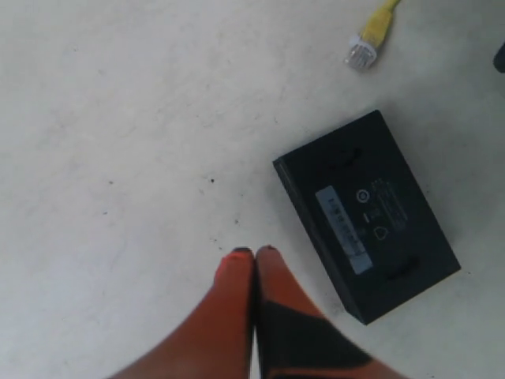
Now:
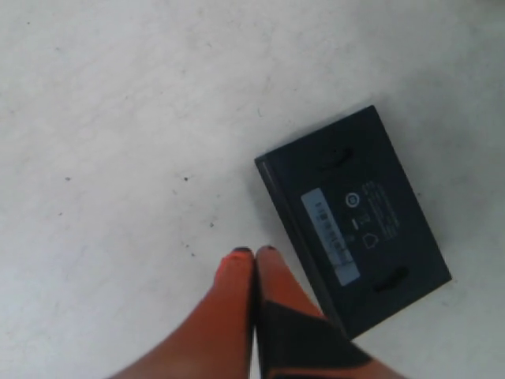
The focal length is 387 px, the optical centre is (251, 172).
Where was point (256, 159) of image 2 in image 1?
[274, 161]
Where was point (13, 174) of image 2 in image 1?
[64, 180]
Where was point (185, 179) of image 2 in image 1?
[212, 181]
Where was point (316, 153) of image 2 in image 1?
[327, 154]
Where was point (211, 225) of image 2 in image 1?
[236, 221]
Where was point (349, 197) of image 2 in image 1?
[360, 193]
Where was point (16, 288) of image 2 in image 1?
[67, 279]
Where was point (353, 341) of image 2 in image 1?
[369, 327]
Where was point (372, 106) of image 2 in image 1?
[377, 111]
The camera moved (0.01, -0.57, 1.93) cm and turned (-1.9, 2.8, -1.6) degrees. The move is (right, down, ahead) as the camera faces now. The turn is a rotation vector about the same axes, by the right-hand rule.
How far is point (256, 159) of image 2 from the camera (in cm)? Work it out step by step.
Same point in image 1: (274, 161)
Lens distortion: small
Without the rotation = (274, 161) rotated by (1.9, -2.8, 1.6) degrees = (256, 149)
Shift in y = 149 − 159 = -10 px
Pixels from centre = 149 − 172 = -23 px
Depth = (focal length × move down − pixels from centre × move ahead) ÷ shift = (387 × (-0.57) − (-23) × 1.93) ÷ (-10) = (-220.59 − (-44.39)) ÷ (-10) = -176.2 ÷ (-10) = 17.6 cm
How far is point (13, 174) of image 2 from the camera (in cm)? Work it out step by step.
Same point in image 1: (64, 180)
Lens distortion: small
Without the rotation = (64, 180) rotated by (1.9, -2.8, 1.6) degrees = (40, 162)
Shift in x = 40 − 13 = 27 px
Pixels from centre = 40 − 251 = -211 px
Depth = (focal length × move right − pixels from centre × move ahead) ÷ shift = (387 × 0.01 − (-211) × 1.93) ÷ 27 = (3.87 − (-407.23)) ÷ 27 = 411.1 ÷ 27 = 15.2 cm
